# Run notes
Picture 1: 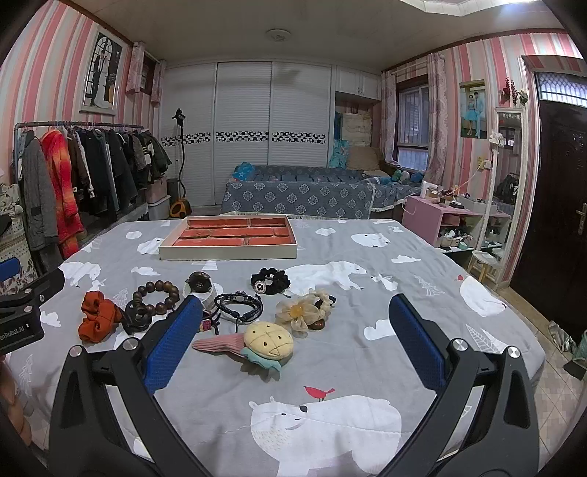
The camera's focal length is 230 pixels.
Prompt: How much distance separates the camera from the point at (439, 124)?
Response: The camera is 208 centimeters from the point at (439, 124).

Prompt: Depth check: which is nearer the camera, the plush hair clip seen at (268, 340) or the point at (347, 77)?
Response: The plush hair clip seen at (268, 340) is closer to the camera.

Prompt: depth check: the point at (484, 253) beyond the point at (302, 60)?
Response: No

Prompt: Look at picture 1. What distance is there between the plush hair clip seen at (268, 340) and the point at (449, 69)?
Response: Roughly 329 centimeters.

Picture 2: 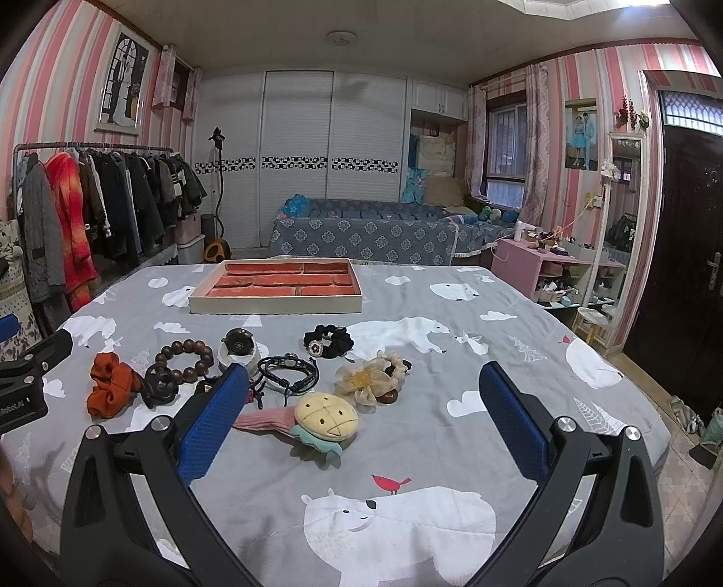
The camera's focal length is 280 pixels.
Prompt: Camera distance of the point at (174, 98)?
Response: 239 centimeters from the camera.

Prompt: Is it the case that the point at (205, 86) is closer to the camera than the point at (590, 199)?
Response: No

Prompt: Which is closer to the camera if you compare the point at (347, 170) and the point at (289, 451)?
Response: That's the point at (289, 451).

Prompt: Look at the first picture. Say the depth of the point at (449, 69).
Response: The depth is 173 centimeters.

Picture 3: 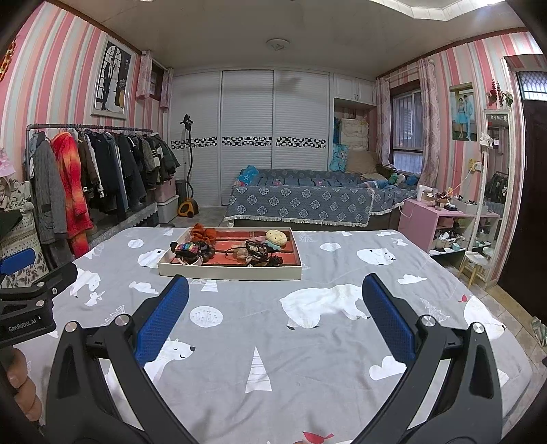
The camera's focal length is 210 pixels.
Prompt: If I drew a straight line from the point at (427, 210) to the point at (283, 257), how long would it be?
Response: Close to 166 centimeters.

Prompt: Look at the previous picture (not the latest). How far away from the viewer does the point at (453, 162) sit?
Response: Maybe 379 centimeters.

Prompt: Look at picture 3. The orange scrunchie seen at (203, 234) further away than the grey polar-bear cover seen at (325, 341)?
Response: Yes

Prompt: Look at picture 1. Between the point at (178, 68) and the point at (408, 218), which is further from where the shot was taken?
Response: The point at (178, 68) lies farther out.

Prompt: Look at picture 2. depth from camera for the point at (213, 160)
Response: 319 centimeters, roughly.

